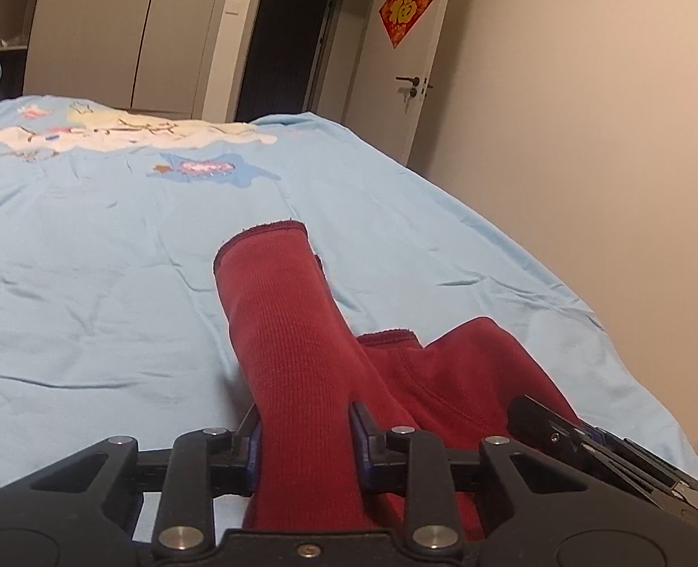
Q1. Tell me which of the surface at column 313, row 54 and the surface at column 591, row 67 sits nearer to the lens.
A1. The surface at column 591, row 67 is closer.

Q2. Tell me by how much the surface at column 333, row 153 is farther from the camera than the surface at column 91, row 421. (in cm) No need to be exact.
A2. About 91cm.

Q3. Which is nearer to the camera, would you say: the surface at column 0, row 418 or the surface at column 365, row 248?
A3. The surface at column 0, row 418 is closer.

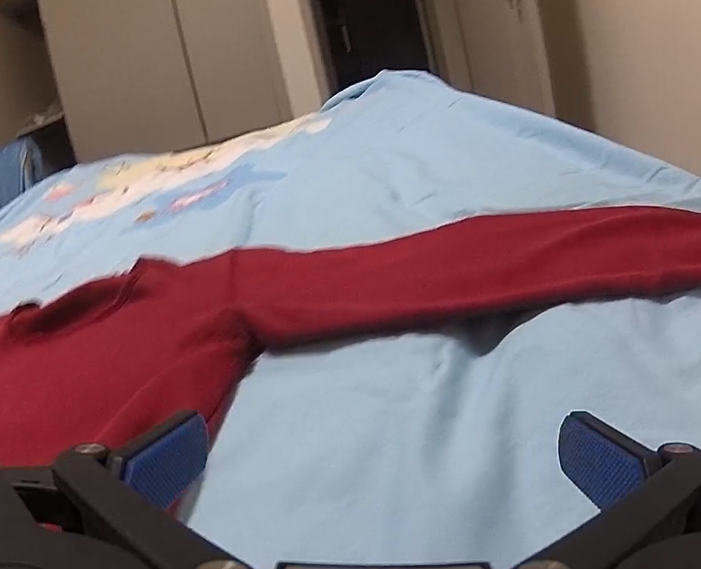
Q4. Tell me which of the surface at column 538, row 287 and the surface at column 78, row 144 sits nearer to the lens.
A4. The surface at column 538, row 287 is closer.

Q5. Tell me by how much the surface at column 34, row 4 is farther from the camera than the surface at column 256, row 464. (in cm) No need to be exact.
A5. About 256cm.

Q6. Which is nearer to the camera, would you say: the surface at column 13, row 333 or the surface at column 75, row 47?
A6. The surface at column 13, row 333 is closer.

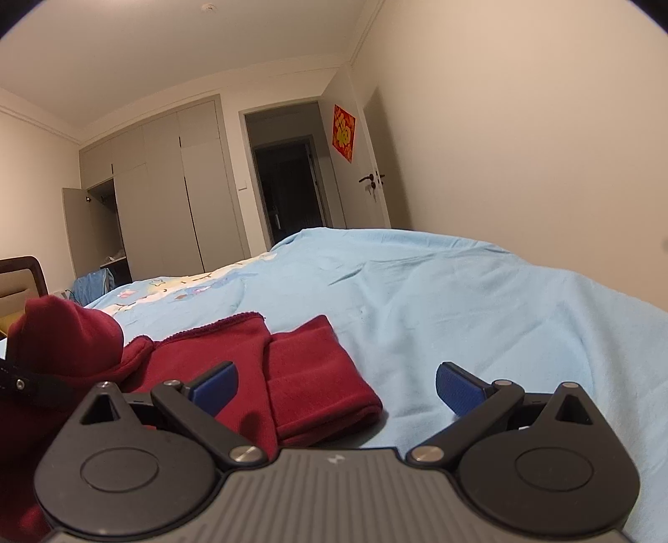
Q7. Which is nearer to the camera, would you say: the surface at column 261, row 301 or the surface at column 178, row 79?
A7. The surface at column 261, row 301 is closer.

